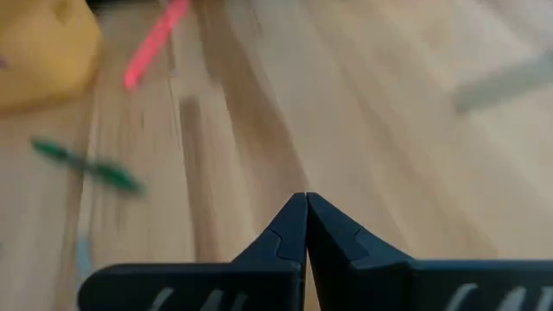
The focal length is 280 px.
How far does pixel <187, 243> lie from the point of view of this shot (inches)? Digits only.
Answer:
7.5
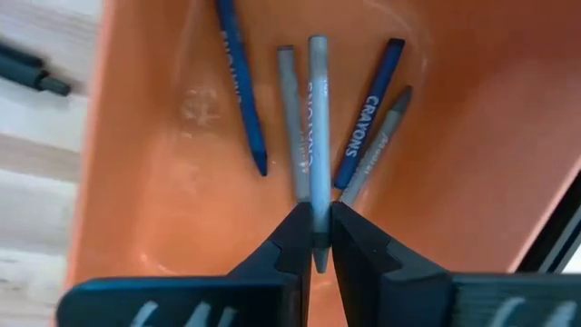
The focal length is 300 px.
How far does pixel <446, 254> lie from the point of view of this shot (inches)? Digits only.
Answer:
4.9
